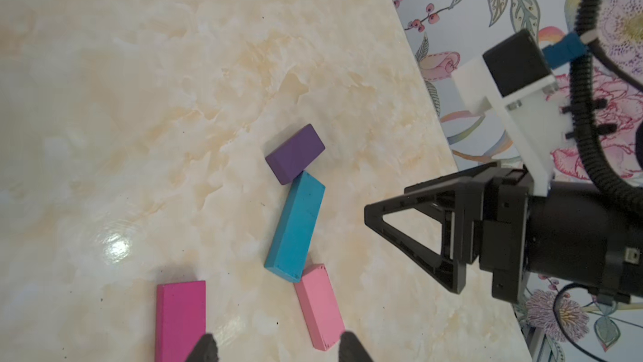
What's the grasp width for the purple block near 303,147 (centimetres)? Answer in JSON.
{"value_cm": 3.0}

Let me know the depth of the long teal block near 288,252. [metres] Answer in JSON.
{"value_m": 0.252}

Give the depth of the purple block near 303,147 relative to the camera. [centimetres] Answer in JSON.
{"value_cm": 29.2}

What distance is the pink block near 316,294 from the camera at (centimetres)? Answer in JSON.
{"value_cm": 25.8}

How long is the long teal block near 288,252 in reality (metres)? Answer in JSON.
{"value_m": 0.091}

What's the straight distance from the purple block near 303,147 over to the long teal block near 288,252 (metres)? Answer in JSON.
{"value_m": 0.096}

